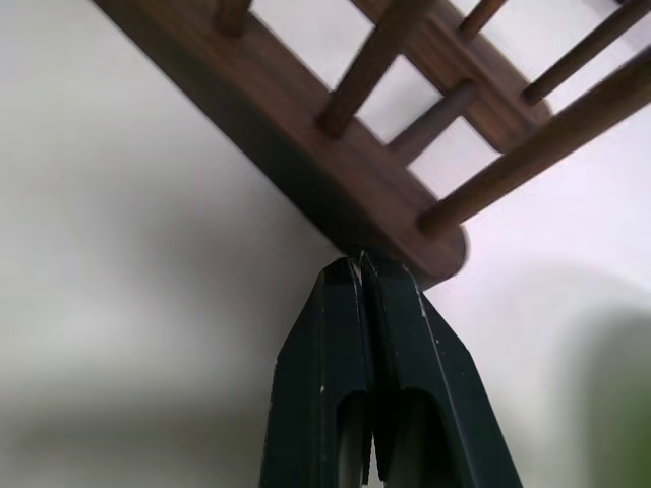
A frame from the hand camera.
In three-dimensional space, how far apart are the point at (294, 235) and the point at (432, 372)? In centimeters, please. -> 6.0 centimeters
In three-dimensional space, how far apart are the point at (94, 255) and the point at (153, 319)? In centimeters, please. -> 2.0 centimeters
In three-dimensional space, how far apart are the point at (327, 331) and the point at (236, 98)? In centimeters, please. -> 7.4 centimeters
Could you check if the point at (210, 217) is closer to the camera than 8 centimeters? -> no
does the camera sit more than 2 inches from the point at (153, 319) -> yes
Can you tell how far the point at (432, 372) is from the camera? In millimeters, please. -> 60 millimeters
